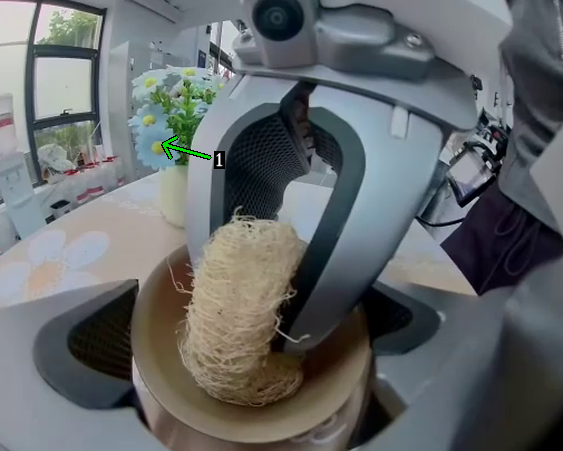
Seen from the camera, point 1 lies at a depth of ten centimetres.
